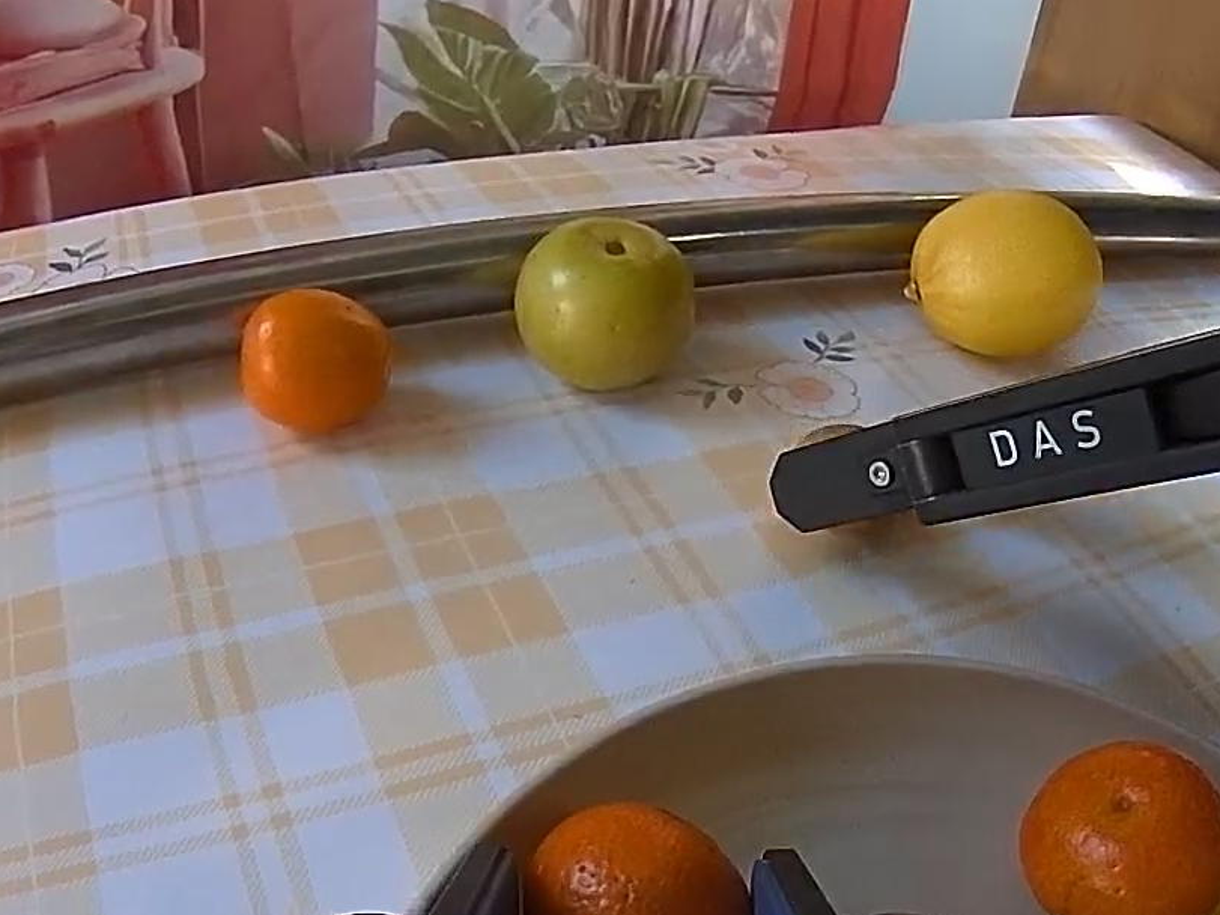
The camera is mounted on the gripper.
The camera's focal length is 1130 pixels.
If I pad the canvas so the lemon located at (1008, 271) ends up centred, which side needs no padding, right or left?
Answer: Left
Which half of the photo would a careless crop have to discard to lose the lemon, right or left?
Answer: Right
